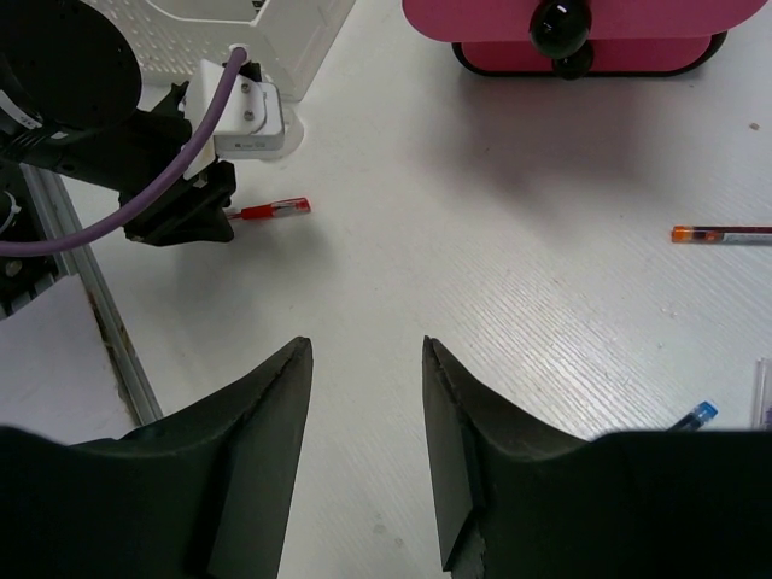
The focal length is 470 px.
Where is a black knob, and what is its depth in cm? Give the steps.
Position in the image: (561, 23)
Edge pixels: (531, 30), (589, 30)
Apparent size = 589 - 531 = 58 px
True size ≈ 2.8 cm
Depth = focal length * true size / apparent size = 470 * 2.8 / 58 = 22.7 cm
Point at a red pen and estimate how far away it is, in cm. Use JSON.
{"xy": [287, 208], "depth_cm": 41.8}
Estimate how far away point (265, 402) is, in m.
0.093
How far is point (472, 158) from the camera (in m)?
0.390
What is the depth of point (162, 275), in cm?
43.5
